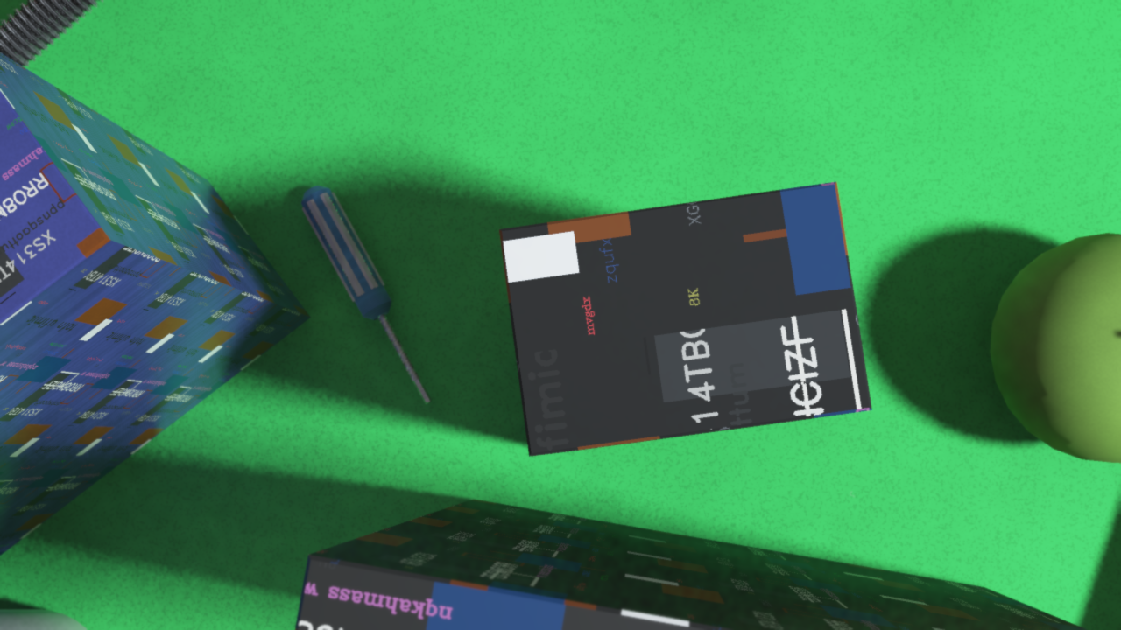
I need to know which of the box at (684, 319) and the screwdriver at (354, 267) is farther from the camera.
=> the screwdriver
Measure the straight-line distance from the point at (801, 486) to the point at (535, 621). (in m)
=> 0.295 m
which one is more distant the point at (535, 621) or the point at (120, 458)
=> the point at (120, 458)
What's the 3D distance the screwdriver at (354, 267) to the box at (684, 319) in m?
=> 0.197 m
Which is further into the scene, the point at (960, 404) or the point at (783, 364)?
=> the point at (960, 404)
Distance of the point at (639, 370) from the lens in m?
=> 0.396 m
